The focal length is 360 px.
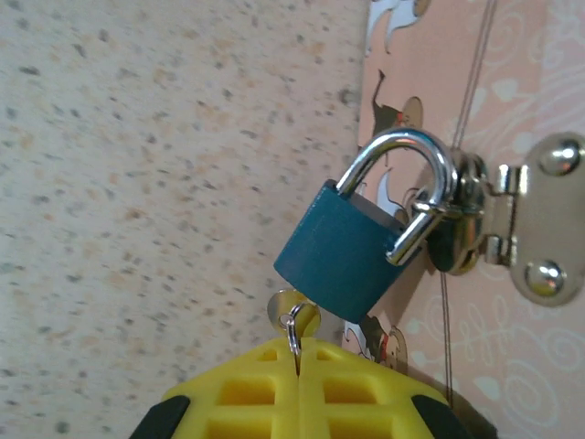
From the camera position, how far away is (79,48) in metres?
0.100

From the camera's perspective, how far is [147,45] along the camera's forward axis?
0.104 m

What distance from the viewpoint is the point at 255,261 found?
0.117 meters

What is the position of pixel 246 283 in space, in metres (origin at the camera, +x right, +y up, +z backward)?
(-0.015, -0.019, -0.117)

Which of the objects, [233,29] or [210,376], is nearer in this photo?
[210,376]

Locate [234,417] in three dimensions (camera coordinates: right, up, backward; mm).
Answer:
(-10, -32, -59)

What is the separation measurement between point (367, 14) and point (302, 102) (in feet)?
0.124

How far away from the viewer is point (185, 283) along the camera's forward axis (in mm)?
112

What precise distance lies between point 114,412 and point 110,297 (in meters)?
0.037

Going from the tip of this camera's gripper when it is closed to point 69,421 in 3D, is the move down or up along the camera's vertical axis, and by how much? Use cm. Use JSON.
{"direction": "down", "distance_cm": 2.6}

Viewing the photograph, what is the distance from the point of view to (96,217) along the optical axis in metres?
0.105

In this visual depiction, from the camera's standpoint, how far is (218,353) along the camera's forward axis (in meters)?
0.116

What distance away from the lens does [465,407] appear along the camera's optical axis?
0.064m

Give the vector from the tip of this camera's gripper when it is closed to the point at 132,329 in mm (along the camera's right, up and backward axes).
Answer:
(-51, 2, -17)

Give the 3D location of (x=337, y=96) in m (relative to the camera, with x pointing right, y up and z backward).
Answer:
(0.015, 0.042, -0.118)

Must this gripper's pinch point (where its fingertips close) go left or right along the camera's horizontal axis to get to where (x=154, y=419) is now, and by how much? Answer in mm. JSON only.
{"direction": "left", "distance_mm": 24}

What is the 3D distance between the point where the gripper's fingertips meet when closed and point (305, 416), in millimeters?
35

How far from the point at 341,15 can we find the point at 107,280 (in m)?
0.112

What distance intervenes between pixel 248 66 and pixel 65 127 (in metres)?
0.056

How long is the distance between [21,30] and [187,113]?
0.047m

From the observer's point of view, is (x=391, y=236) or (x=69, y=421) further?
(x=69, y=421)

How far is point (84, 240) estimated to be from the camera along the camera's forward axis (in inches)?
4.11

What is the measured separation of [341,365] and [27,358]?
9.3 centimetres

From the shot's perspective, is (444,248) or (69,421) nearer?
(444,248)

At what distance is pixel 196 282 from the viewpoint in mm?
113
